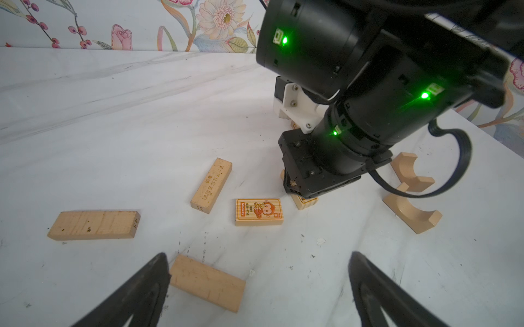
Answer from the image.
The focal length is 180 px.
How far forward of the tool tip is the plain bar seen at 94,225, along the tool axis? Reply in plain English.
85 millimeters along the approach axis.
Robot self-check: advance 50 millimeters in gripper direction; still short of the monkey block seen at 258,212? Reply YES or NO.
YES
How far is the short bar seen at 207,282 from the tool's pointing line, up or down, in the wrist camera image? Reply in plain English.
Move 95 millimeters down.
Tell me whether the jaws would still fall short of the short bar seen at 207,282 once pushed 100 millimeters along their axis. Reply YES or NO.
NO
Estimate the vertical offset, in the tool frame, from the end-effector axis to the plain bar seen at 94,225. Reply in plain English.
In the end effector's frame, the vertical correction needed to align with the plain bar seen at 94,225 is 59 millimeters down.
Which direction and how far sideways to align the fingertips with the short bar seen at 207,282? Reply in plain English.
50 millimeters to the left to line up with the short bar seen at 207,282.
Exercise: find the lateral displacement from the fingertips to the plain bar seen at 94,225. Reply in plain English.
Roughly 174 millimeters to the left for the plain bar seen at 94,225.
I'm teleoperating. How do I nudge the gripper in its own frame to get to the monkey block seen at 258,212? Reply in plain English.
In the gripper's frame, the offset from the fingertips to the monkey block seen at 258,212 is 1 millimeter to the right, 73 millimeters down and 119 millimeters forward.
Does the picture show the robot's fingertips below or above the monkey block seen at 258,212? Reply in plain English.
In the picture, the robot's fingertips are below the monkey block seen at 258,212.
